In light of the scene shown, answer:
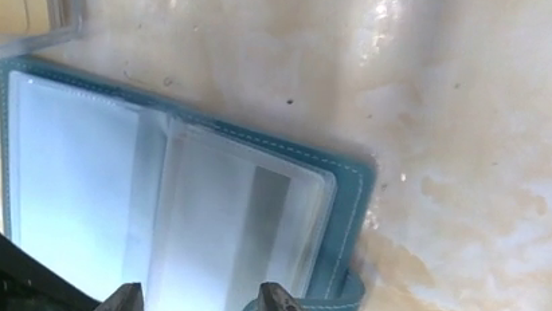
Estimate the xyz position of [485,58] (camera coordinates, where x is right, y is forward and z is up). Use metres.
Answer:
(0.059, 0.176, 0.027)

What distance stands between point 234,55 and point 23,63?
3.73 inches

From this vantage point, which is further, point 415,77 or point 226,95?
point 226,95

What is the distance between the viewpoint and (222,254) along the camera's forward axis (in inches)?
9.02

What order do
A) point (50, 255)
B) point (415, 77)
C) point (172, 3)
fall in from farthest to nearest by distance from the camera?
point (50, 255), point (172, 3), point (415, 77)

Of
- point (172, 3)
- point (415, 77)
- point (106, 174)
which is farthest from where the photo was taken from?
point (106, 174)

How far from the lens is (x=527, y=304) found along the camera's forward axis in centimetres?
19.4

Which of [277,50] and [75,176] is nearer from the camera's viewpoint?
[277,50]

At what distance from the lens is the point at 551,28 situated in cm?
16.8

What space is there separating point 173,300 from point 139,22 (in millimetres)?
115

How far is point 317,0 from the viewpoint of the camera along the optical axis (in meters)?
0.188

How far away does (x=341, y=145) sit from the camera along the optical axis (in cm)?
19.9

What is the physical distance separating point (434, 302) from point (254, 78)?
100mm

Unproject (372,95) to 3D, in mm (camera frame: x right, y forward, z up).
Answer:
(30, 191, 18)

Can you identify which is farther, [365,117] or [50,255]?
[50,255]

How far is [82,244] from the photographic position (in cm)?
25.4

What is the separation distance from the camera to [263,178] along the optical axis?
212mm

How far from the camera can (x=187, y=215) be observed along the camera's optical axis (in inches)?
9.05

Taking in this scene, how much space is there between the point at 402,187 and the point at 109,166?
114 millimetres

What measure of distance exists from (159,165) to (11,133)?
74 mm

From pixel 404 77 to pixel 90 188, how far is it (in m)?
0.134

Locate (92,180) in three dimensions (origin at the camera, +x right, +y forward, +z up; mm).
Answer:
(-77, 236, -10)

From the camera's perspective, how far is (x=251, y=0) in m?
0.195
